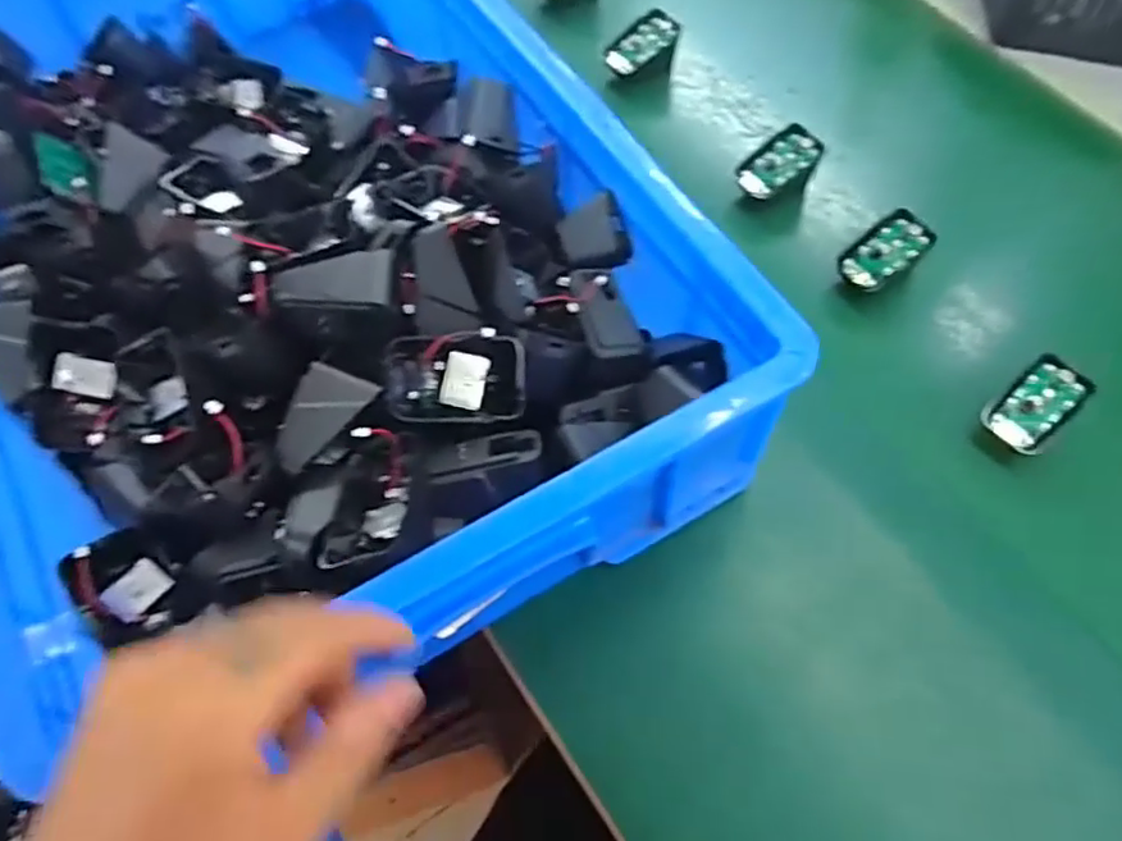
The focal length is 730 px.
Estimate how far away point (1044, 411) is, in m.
0.486
